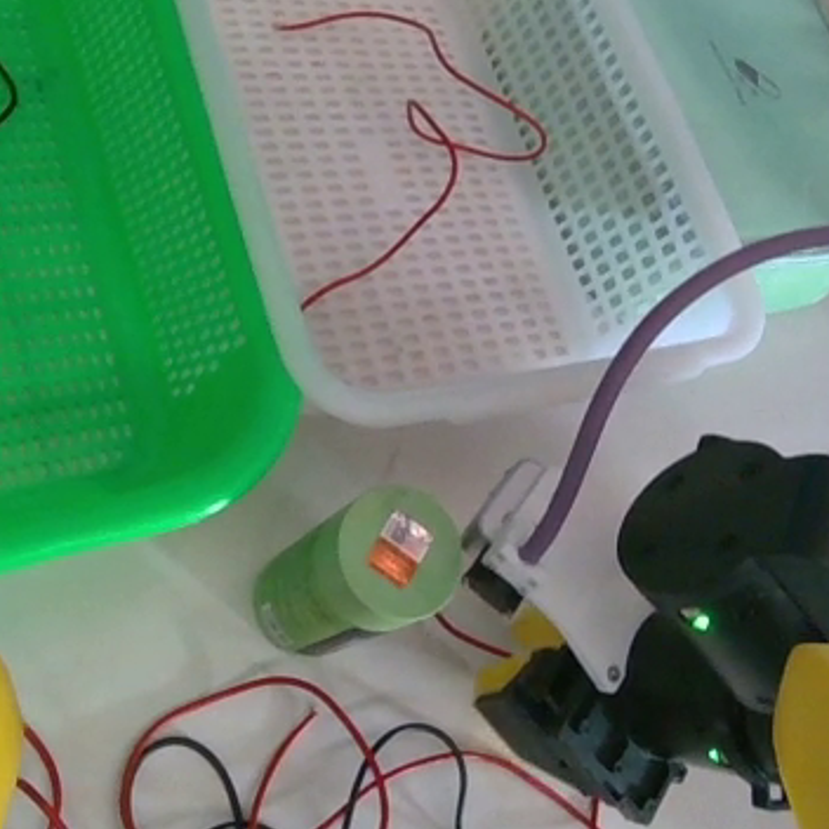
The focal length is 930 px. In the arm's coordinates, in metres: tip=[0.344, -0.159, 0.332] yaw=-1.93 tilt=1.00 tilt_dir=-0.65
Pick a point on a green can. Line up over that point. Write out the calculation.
Green can: at (375, 571)
Where the gripper would land: (57, 807)
Gap right in the picture ≈ 0.087 m
Gap up in the picture ≈ 0.073 m
Picture right, in the arm's axes = (cos(yaw), sin(yaw)) = (cos(-1.93), sin(-1.93)) = (-0.352, -0.936)
Picture up, in the arm's axes = (-sin(yaw), cos(yaw)) = (0.936, -0.352)
Move = gap right × picture right + gap up × picture up = 0.087 × (-0.352, -0.936) + 0.073 × (0.936, -0.352) = (0.038, -0.107) m
Target = tip + move = (0.344, -0.159) + (0.038, -0.107) = (0.382, -0.266) m
Length of the move = √(0.038² + (-0.107)²) = 0.114 m
Lined up before the move (within 0.02 m)? 0.114 ≥ 0.02, so no
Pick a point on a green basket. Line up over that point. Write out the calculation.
Green basket: at (83, 389)
Where the gripper would land: (57, 807)
Gap right in the picture ≈ -0.014 m, ignoring height (the point only appears right of the landing spot because of the viewpoint)
Gap up in the picture ≈ 0.169 m
Picture right, in the arm's axes = (cos(yaw), sin(yaw)) = (cos(-1.93), sin(-1.93)) = (-0.352, -0.936)
Picture up, in the arm's axes = (-sin(yaw), cos(yaw)) = (0.936, -0.352)
Move = gap right × picture right + gap up × picture up = -0.014 × (-0.352, -0.936) + 0.169 × (0.936, -0.352) = (0.163, -0.046) m
Target = tip + move = (0.344, -0.159) + (0.163, -0.046) = (0.507, -0.205) m
Length of the move = √(0.163² + (-0.046)²) = 0.169 m
Lined up before the move (within 0.02 m)? 0.169 ≥ 0.02, so no
